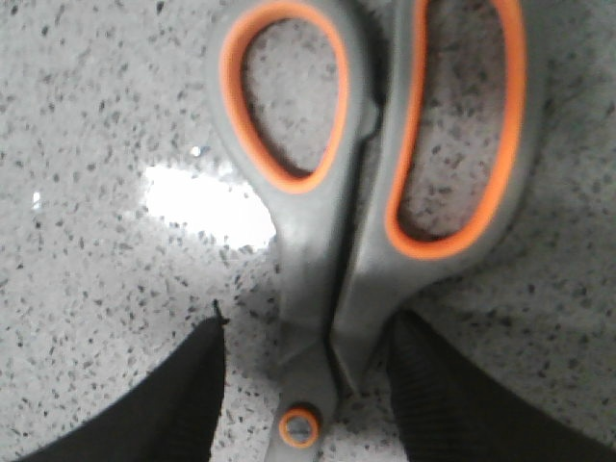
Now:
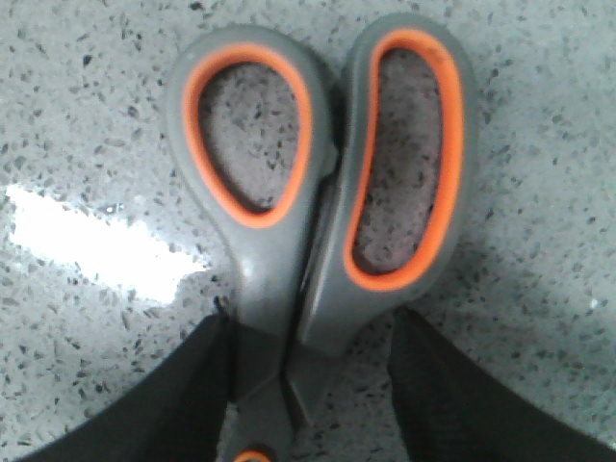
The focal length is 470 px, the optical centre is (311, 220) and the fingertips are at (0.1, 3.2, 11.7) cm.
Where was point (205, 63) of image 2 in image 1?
[240, 24]
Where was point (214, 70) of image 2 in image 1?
[251, 31]
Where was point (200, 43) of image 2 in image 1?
[235, 5]
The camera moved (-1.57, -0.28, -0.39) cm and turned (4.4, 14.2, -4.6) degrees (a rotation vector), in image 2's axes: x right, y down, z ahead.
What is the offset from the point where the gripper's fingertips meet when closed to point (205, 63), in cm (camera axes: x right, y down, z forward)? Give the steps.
Same point in image 1: (240, 24)
Lens distortion: small
Corrected for the turn = (240, 24) rotated by (-4.4, -14.2, 4.6) degrees = (134, 44)
Disparity in x = 134 − 205 = -71 px
Pixels from centre = 134 − 311 = -177 px
Depth = (focal length × move right − pixels from centre × move ahead) / disparity = (470 × (-1.57) − (-177) × (-0.39)) / (-71) = (-737.9 − 69.03) / (-71) = -806.93 / (-71) = 11.4 cm
Right of the camera = (x − centre x) × depth / focal length = (205 − 311) × 11.4 / 470 = -2.6 cm
Down from the camera = (y − centre y) × depth / focal length = (63 − 220) × 11.4 / 470 = -3.8 cm
Offset = (right, down, depth) − fingertips = (-2.6, -3.8, 11.4) − (0.1, 3.2, 11.7) = (-2.7, -7.0, -0.3) cm
Between the fingers? no
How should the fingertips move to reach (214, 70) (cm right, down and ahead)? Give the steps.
Same point in image 1: (251, 31)
Lens distortion: small
Corrected for the turn = (251, 31) rotated by (-4.4, -14.2, 4.6) degrees = (145, 53)
Disparity in x = 145 − 214 = -69 px
Pixels from centre = 145 − 311 = -166 px
Depth = (focal length × move right − pixels from centre × move ahead) / disparity = (470 × (-1.57) − (-166) × (-0.39)) / (-69) = (-737.9 − 64.74) / (-69) = -802.64 / (-69) = 11.6 cm
Right of the camera = (x − centre x) × depth / focal length = (214 − 311) × 11.6 / 470 = -2.4 cm
Down from the camera = (y − centre y) × depth / focal length = (70 − 220) × 11.6 / 470 = -3.7 cm
Offset = (right, down, depth) − fingertips = (-2.4, -3.7, 11.6) − (0.1, 3.2, 11.7) = (-2.5, -6.9, -0.1) cm
Between the fingers? no
